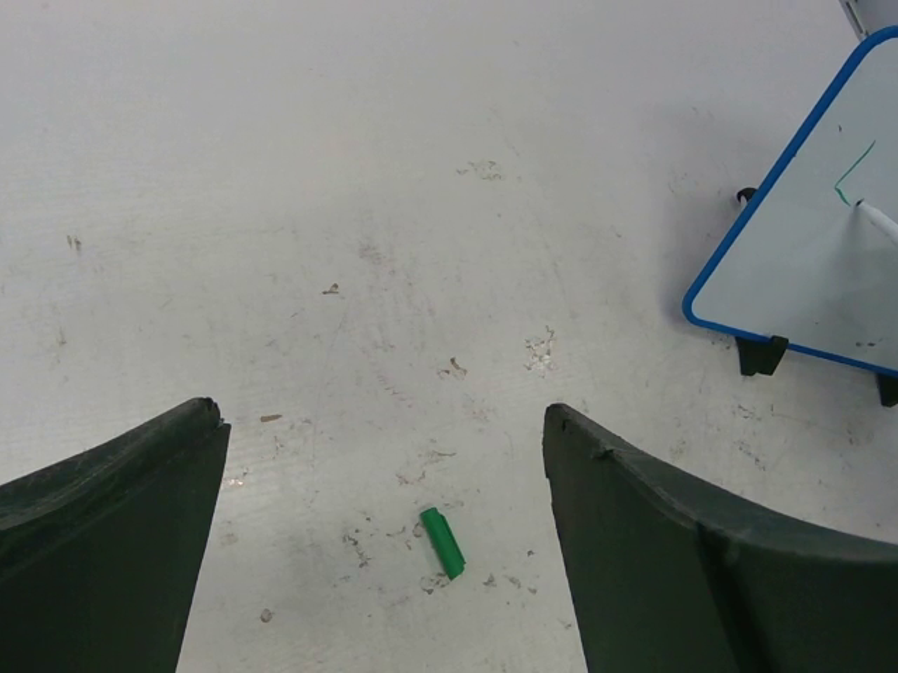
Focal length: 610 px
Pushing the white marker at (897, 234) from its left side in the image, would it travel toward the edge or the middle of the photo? the edge
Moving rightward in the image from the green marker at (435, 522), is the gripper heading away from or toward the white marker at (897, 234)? toward
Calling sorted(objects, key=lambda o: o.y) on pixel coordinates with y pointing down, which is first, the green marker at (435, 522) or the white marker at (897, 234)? the white marker
